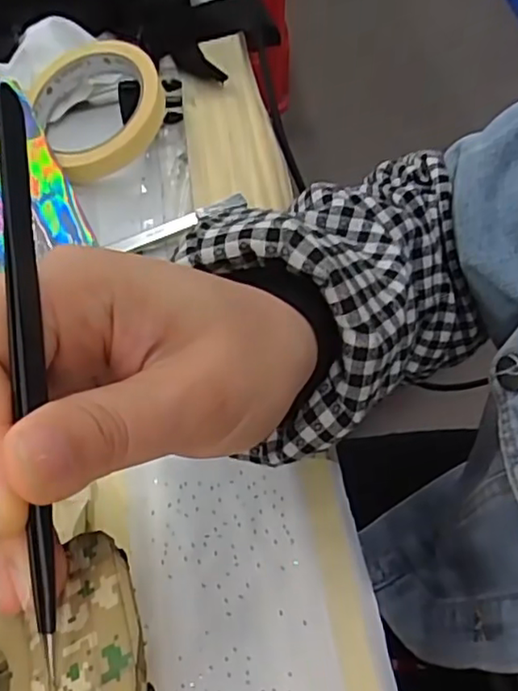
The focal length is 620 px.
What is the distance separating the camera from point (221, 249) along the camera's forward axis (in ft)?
0.731

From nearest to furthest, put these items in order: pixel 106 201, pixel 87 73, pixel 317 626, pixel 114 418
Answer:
pixel 114 418 < pixel 317 626 < pixel 106 201 < pixel 87 73

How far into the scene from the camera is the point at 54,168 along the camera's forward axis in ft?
1.326

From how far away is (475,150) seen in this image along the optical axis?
318 mm

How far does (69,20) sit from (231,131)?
15.5 centimetres

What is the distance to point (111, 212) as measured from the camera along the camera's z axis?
40.6cm

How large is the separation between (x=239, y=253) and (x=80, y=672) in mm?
144

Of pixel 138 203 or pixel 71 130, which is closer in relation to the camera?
pixel 138 203

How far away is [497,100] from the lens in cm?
239.7

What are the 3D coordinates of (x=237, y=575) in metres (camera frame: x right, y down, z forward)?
(-0.010, 0.105, 0.268)

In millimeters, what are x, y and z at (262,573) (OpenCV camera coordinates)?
(1, 104, 269)

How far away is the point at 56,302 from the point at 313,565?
185mm

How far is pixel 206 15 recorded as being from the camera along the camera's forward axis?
1.607 ft

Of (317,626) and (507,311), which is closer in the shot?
(317,626)

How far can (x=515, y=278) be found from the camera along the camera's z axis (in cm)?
30.8

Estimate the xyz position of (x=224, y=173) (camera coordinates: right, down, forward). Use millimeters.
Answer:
(-24, -106, 421)

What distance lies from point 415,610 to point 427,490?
3.69 inches

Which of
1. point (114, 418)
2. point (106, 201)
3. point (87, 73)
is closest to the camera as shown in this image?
point (114, 418)

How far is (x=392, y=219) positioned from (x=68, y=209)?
20.4 centimetres

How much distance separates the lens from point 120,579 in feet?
0.448

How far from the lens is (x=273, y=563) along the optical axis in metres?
0.273

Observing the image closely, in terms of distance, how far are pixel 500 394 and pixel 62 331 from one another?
0.714ft

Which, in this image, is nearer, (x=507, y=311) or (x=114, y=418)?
(x=114, y=418)
